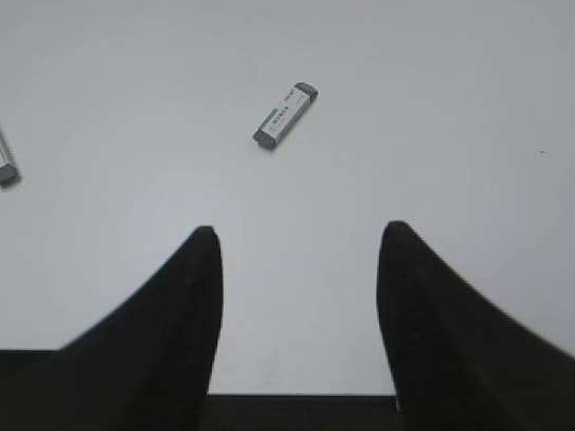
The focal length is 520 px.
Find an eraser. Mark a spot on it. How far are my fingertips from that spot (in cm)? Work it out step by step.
Where the fingertips would meet: pixel (301, 265), depth ≈ 12.1 cm
Eraser: pixel (302, 95), depth ≈ 38.9 cm
Ahead = object depth - fingertip depth = 38.9 - 12.1 = 26.8 cm
Right of the fingertips ≈ -0.2 cm
Down from the fingertips ≈ -7.1 cm
Total distance = sqrt(ahead^2 + right^2 + down^2) = sqrt(26.8^2 + (-0.2)^2 + (-7.1)^2) = 27.7 cm
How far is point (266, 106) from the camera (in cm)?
39.6
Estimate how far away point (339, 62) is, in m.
0.413
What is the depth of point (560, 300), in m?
0.325
